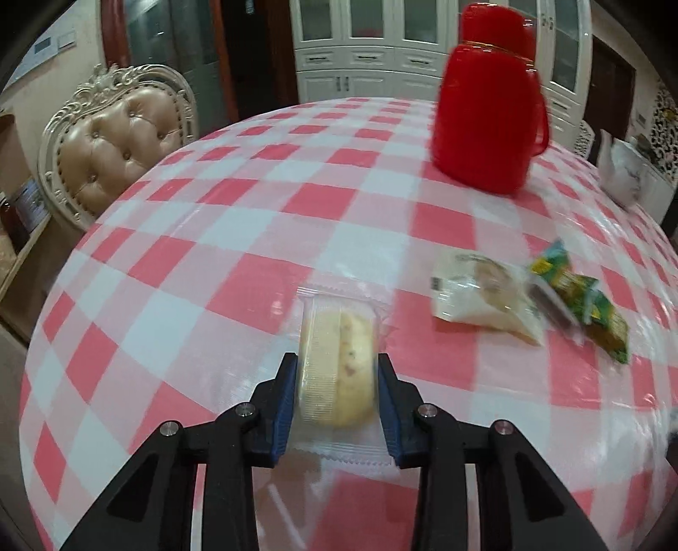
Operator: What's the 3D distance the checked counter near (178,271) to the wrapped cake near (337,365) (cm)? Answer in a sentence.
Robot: Measured point to point, the checked counter near (178,271) and the wrapped cake near (337,365) are 15 cm apart.
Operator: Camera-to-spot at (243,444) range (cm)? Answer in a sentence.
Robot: Seen from the camera, the spot at (243,444) lies at a depth of 6 cm.
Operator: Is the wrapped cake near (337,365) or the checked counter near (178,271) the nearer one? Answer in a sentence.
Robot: The wrapped cake near (337,365) and the checked counter near (178,271) differ in depth, and the closer of them is the wrapped cake.
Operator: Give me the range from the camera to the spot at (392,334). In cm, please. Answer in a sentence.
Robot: Measured from the camera, the spot at (392,334) is 14 cm away.
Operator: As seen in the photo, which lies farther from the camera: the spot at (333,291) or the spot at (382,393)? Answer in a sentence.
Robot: Comparing the spot at (382,393) and the spot at (333,291), the more distant object is the spot at (333,291).
